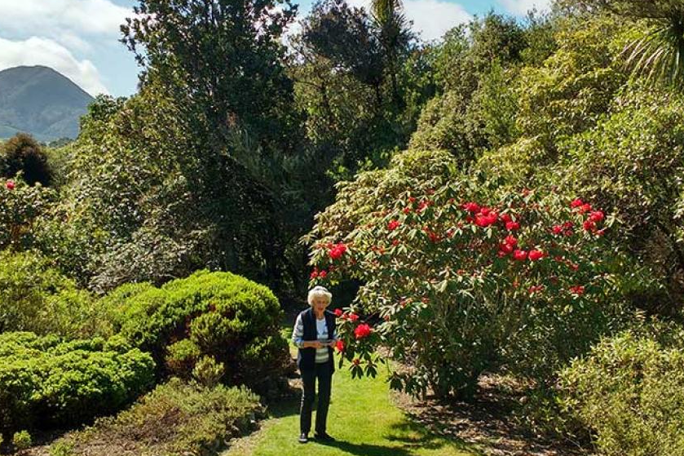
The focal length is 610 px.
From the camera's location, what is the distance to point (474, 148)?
1759 centimetres

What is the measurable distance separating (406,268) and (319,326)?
1.58 m

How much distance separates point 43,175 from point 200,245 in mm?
19535

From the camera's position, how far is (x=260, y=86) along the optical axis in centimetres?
1842

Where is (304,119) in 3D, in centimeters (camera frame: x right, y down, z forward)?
(-124, -356, 2016)

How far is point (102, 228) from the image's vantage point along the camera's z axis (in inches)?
685

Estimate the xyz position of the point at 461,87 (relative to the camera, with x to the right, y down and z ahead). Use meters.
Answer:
(3.71, -4.36, 19.28)

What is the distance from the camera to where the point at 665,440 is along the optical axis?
4.96 metres

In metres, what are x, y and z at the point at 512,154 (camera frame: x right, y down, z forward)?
(3.63, -1.57, 13.25)

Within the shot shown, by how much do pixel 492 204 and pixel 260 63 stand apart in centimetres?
1167

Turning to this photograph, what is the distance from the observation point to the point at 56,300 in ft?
32.2

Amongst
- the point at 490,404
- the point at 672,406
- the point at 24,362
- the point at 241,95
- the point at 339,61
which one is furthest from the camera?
the point at 339,61

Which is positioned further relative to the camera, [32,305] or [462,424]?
[32,305]

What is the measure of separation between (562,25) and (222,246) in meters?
11.7

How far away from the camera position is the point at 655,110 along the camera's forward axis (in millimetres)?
9870

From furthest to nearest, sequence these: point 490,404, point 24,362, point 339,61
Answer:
point 339,61
point 490,404
point 24,362

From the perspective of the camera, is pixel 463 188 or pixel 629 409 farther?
pixel 463 188

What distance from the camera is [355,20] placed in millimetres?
21665

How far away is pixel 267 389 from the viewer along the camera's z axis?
29.0 feet

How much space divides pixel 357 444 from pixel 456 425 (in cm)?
143

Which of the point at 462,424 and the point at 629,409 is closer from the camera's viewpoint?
the point at 629,409

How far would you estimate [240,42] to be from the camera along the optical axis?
18.4 meters

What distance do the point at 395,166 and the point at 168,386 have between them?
613 centimetres
